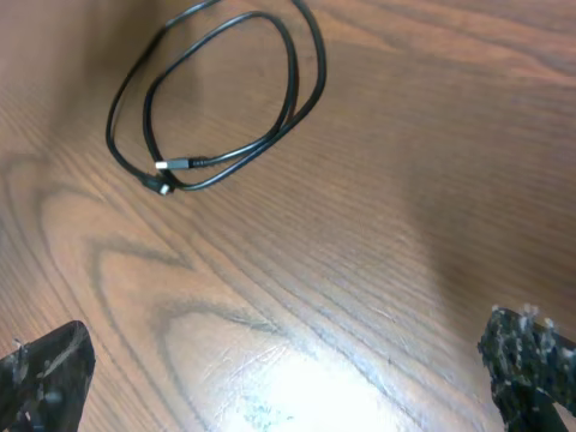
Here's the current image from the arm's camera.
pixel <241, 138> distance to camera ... 27.3cm
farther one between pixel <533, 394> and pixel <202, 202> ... Pixel <202, 202>
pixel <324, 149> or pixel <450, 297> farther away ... Pixel <324, 149>
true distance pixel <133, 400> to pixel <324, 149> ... 20.7cm
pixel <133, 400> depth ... 25.6cm
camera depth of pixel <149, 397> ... 25.1cm
